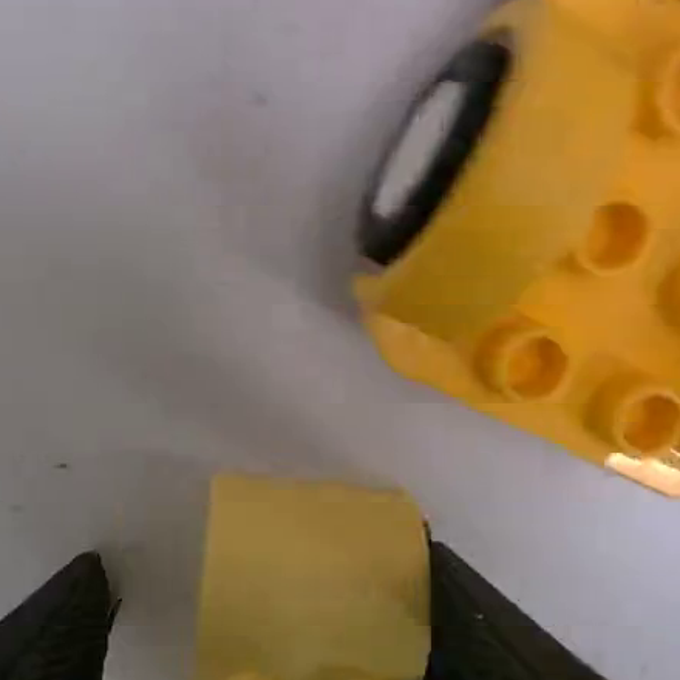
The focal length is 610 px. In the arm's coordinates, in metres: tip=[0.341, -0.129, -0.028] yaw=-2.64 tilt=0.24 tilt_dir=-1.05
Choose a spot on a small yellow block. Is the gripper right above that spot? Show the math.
Small yellow block: pixel (311, 588)
Going straight down, the gripper lands at: (262, 578)
Offset right in the picture ≈ 0.006 m
Offset up in the picture ≈ 0.008 m
Picture right, in the arm's axes = (cos(yaw), sin(yaw)) = (cos(-2.64), sin(-2.64)) = (-0.877, -0.481)
Picture up, in the arm's axes = (-sin(yaw), cos(yaw)) = (0.481, -0.877)
Move = offset right × picture right + offset up × picture up = 0.006 × (-0.877, -0.481) + 0.008 × (0.481, -0.877) = (-0.001, -0.010) m
Goal = tip + move = (0.341, -0.129) + (-0.001, -0.010) = (0.340, -0.139) m
Distance to move = √((-0.001)² + (-0.010)²) = 0.010 m
Lined up (within 0.02 m)? 0.010 < 0.02, so yes
